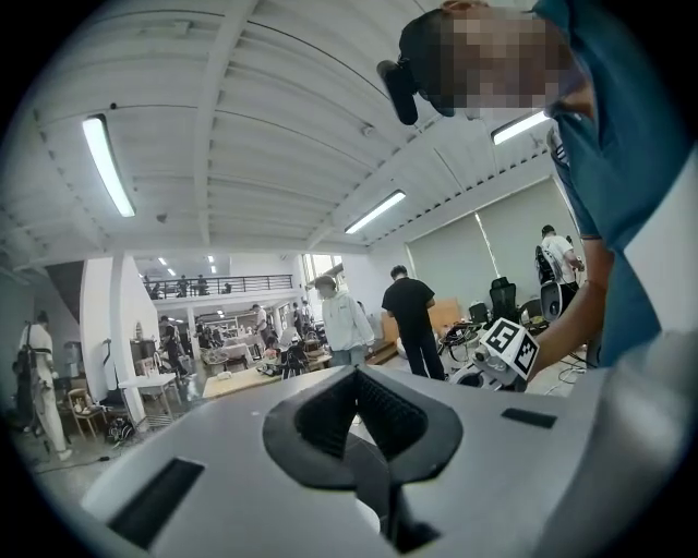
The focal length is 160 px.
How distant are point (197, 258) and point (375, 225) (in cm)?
500.3

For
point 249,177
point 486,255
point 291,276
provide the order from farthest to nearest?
point 291,276, point 486,255, point 249,177

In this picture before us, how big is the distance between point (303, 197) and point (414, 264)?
2.938 meters

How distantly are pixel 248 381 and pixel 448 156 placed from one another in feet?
11.746

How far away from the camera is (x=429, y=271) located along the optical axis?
11.924 feet

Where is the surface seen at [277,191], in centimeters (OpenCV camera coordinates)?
(-92.9, -112.6, 186.0)

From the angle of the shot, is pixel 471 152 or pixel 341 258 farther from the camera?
pixel 341 258

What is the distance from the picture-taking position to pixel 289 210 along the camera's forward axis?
2334 mm

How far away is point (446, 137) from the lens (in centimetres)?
134.3

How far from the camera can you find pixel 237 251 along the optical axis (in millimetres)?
2543

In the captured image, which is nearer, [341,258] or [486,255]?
[486,255]

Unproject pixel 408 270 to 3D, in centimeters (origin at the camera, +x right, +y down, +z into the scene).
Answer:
(141.4, -21.0, 391.0)

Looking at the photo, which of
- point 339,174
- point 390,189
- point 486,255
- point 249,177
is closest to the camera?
point 249,177

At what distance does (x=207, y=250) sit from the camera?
2.213m

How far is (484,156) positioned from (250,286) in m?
5.974

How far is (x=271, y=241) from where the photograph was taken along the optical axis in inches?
113.57

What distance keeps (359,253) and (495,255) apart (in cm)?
315.6

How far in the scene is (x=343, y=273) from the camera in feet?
18.247

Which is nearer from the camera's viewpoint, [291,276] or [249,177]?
[249,177]

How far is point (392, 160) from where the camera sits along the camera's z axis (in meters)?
1.694

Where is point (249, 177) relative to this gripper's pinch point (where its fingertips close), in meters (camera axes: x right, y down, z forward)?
(-1.136, -1.196, 1.389)

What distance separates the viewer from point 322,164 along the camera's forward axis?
1.626 metres

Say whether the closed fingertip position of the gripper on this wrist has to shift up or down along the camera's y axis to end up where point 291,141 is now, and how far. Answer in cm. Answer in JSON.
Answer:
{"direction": "up", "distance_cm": 137.2}

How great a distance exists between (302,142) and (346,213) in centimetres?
127.1

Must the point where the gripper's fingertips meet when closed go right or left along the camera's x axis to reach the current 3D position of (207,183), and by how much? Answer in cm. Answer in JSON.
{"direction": "left", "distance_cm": 159.0}

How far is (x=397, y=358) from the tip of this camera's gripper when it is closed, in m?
3.630

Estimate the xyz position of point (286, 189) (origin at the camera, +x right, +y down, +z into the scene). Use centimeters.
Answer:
(-81.6, -115.1, 187.1)
